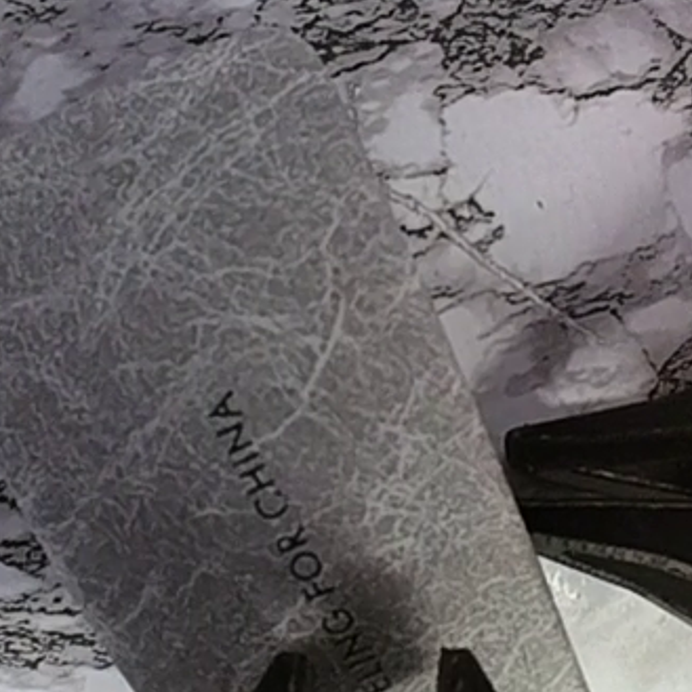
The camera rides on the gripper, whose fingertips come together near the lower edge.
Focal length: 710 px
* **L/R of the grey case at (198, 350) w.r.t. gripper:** left
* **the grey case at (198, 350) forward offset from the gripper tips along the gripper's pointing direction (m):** 0.019
